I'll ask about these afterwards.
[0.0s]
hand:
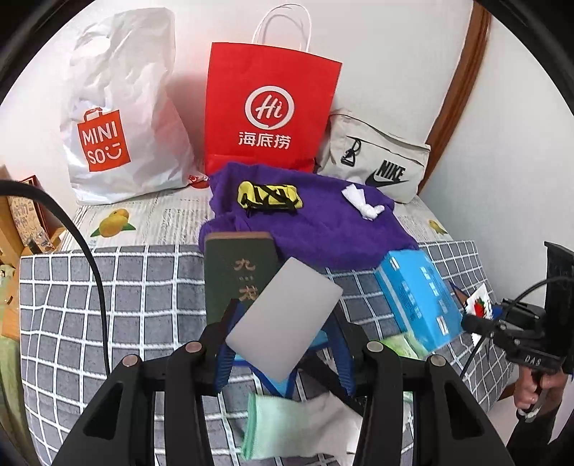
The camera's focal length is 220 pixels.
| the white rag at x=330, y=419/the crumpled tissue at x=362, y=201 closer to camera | the white rag |
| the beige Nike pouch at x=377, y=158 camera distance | 43.5 centimetres |
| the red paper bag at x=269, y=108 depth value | 32.9 centimetres |
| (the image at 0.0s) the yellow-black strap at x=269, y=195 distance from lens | 35.9 centimetres |
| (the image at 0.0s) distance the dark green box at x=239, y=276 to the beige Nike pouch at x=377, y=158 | 41.2 centimetres |
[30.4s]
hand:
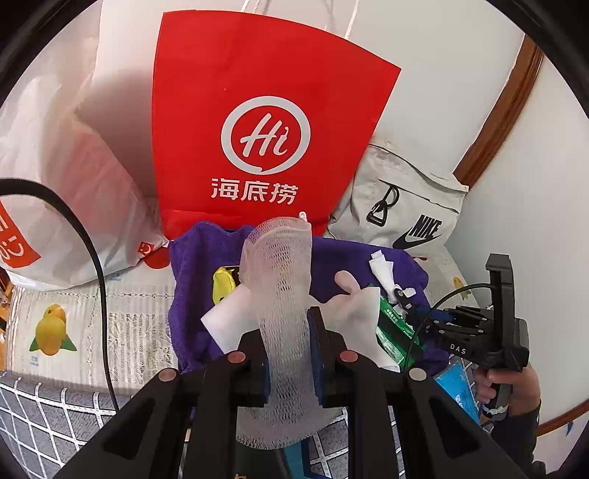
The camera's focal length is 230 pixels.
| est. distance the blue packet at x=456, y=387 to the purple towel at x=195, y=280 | 33.9 centimetres |
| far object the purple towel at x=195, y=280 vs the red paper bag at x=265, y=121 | the purple towel |
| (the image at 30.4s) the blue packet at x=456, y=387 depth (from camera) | 18.8 centimetres |
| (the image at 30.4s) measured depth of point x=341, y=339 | 9.5 centimetres |
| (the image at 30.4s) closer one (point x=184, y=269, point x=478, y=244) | point x=184, y=269 |
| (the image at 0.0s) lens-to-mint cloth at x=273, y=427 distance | 15.5 centimetres |
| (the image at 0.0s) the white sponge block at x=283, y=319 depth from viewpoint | 8.6 centimetres |
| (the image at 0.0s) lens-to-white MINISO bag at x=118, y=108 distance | 18.7 centimetres |
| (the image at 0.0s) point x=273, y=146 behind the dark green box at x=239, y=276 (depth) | 18.2 centimetres |
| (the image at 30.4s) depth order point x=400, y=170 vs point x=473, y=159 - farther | point x=473, y=159 |
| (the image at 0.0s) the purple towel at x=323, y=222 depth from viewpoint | 37.9 centimetres |
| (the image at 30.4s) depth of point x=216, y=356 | 19.6 centimetres |
